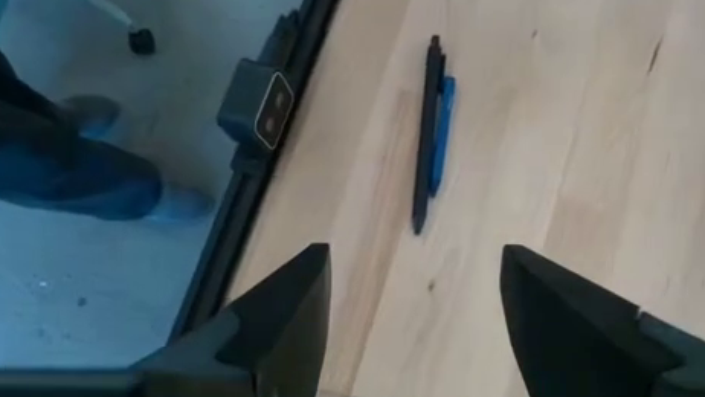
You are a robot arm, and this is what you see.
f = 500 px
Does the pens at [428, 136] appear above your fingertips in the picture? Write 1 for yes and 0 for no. 1.
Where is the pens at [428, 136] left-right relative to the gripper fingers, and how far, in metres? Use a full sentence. Centering the tool tip on the pens at [428, 136] calls for a sideways translation of 0.030m to the right.
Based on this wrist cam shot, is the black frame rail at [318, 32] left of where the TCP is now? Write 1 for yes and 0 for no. 1
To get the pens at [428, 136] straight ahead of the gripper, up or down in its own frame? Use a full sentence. In the end effector's frame, pointing straight at the pens at [428, 136] requires the gripper to move down.
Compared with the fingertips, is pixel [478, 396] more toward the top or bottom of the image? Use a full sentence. Pixel [478, 396] is closer to the bottom edge than the fingertips.
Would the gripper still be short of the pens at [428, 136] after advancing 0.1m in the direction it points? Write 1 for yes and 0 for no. 1
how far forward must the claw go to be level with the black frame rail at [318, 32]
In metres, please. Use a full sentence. Along where the gripper points, the separation between its tips and the black frame rail at [318, 32] is 0.290m.
